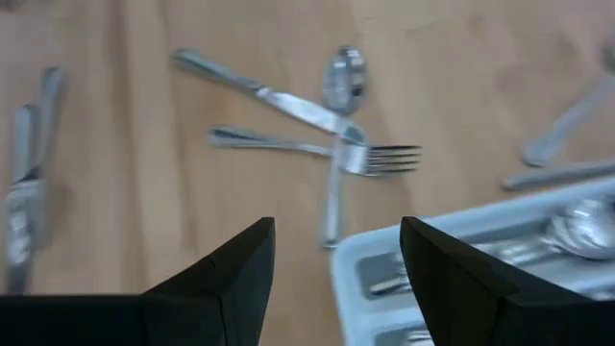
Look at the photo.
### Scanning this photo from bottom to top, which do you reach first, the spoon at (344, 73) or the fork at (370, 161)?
the fork

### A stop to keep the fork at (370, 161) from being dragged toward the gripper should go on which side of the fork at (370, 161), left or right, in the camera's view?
left

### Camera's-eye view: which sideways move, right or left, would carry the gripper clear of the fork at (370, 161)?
left

